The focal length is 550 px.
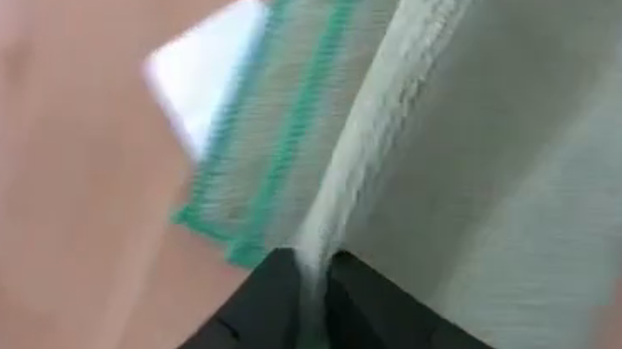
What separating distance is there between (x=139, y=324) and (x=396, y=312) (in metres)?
0.093

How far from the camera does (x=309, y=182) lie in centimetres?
14.7

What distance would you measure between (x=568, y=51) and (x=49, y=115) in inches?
5.37

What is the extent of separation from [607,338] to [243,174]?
112 mm

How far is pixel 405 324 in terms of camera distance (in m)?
0.074

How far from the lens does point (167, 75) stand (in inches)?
5.54

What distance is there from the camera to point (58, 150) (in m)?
0.140

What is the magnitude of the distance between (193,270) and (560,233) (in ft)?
0.328

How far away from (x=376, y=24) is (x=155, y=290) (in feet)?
0.303

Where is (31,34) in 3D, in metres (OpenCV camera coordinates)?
(-0.073, -0.036, 0.137)

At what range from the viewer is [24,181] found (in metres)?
0.140

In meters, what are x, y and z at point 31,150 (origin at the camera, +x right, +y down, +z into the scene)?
(-0.074, -0.006, 0.139)

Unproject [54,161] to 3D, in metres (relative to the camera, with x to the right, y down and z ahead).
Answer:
(-0.068, -0.004, 0.140)

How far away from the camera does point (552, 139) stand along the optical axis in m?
0.149

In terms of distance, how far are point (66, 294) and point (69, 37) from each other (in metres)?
0.069

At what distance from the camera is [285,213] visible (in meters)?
0.147

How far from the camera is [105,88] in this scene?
14.0cm

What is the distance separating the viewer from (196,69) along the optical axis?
141 mm
